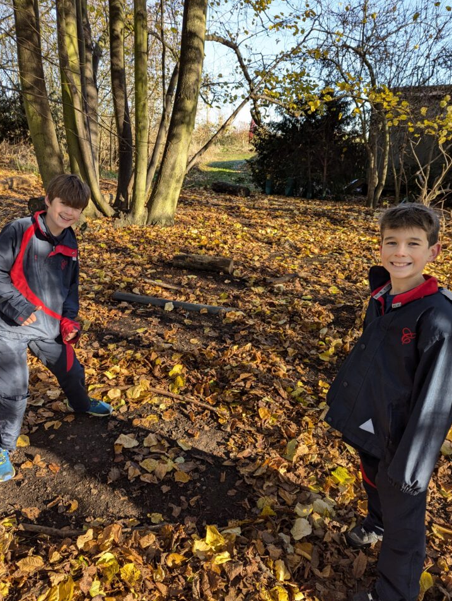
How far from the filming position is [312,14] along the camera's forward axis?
10088mm

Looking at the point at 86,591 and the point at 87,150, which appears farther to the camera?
the point at 87,150

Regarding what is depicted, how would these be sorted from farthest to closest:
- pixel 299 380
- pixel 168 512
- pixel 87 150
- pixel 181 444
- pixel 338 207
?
pixel 338 207
pixel 87 150
pixel 299 380
pixel 181 444
pixel 168 512

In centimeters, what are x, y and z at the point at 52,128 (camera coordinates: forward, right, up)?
(709, -309, 305)

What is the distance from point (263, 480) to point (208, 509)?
0.40 meters

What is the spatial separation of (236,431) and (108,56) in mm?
19297

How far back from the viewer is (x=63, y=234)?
7.68 feet

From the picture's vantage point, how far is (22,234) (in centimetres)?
218

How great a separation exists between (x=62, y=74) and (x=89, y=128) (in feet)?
3.45

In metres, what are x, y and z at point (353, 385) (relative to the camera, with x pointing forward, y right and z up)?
(1.76, 0.55, -0.37)

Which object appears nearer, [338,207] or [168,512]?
[168,512]

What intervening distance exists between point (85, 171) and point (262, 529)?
7296 mm

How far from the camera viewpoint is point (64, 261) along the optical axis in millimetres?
2390

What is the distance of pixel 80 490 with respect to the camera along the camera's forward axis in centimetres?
242

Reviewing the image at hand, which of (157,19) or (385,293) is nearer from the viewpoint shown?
(385,293)

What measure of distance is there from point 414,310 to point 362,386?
40 centimetres

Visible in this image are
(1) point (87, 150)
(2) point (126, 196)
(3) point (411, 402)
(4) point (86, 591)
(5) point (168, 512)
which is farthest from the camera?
(2) point (126, 196)

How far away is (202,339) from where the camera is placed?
4.11 meters

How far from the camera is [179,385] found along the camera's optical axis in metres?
3.40

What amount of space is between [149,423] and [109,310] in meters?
2.01

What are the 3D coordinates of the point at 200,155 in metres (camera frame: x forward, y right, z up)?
(9.62, -0.62, 3.47)

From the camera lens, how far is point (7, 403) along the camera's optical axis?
2330 millimetres

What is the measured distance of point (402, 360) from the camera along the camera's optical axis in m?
1.56
